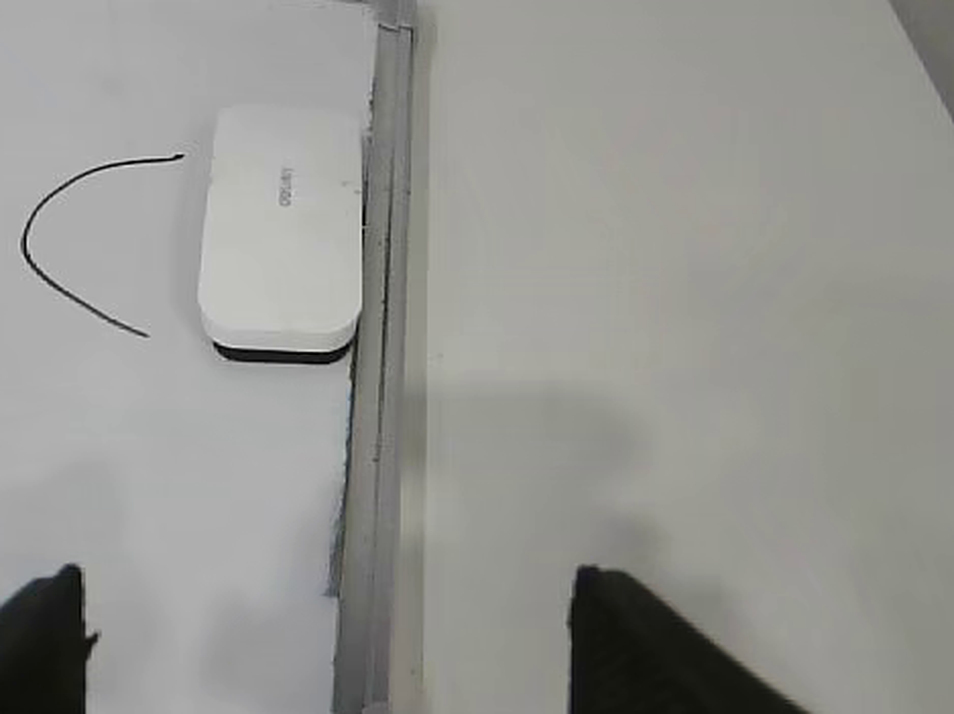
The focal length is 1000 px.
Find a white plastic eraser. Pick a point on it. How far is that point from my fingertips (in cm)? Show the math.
Where the fingertips would meet: pixel (324, 637), depth ~ 12.1 cm
White plastic eraser: pixel (281, 230), depth ~ 39.3 cm
Forward = object depth - fingertip depth = 39.3 - 12.1 = 27.2 cm
Right of the fingertips ~ -2.0 cm
Down from the fingertips ~ -10.3 cm
Distance = sqrt(forward**2 + right**2 + down**2) = sqrt(27.2**2 + (-2.0)**2 + (-10.3)**2) = 29.2 cm
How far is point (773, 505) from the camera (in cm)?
36.9
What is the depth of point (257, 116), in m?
0.44
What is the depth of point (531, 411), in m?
0.39
